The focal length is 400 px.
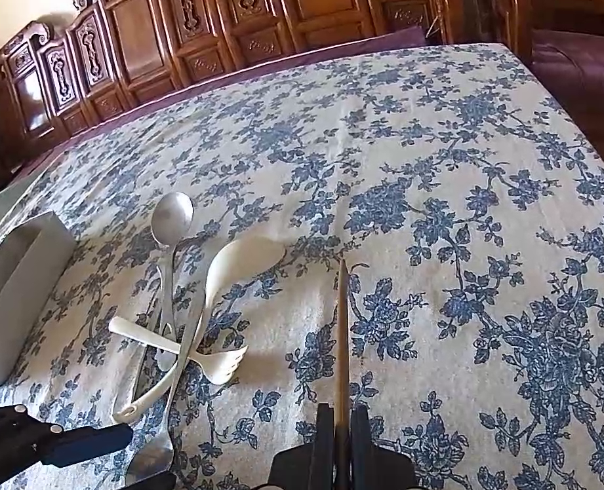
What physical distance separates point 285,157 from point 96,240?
23.7cm

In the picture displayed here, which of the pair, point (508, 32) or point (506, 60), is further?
point (508, 32)

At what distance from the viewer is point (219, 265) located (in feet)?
0.91

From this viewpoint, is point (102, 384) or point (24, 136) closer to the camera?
point (102, 384)

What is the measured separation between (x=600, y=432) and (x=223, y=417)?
202mm

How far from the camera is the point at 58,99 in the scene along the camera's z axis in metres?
1.54

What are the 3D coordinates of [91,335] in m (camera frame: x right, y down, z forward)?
(-0.182, 0.069, 0.307)

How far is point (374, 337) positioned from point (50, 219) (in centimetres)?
38.9

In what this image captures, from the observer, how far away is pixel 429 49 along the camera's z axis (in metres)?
0.60

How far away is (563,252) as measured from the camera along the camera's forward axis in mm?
224

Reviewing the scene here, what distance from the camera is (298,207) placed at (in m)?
0.34

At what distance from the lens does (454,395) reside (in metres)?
0.18

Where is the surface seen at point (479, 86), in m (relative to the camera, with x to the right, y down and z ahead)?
(0.210, -0.206, 0.441)

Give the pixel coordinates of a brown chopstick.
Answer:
(342, 330)

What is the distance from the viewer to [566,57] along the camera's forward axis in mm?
677

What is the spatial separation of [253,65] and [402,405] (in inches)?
52.74

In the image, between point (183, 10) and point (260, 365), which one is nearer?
point (260, 365)

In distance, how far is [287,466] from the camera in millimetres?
86
